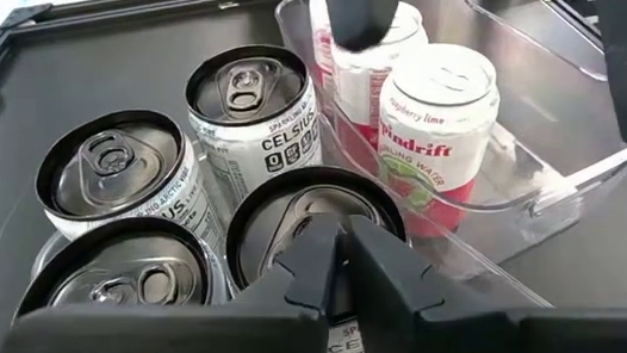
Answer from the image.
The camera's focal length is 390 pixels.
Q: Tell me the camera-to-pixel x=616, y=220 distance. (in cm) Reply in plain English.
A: Pixel x=616, y=220 has a depth from the camera of 27.2 cm.
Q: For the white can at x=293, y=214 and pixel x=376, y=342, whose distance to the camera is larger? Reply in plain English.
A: Of the white can at x=293, y=214 and pixel x=376, y=342, the camera is farther from the white can at x=293, y=214.
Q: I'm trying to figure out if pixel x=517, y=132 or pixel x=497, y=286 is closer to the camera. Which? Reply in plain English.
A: Of pixel x=497, y=286 and pixel x=517, y=132, the one nearer the lens is pixel x=497, y=286.
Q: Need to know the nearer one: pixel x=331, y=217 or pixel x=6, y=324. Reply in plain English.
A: Pixel x=331, y=217 and pixel x=6, y=324 differ in depth, and the closer of them is pixel x=331, y=217.
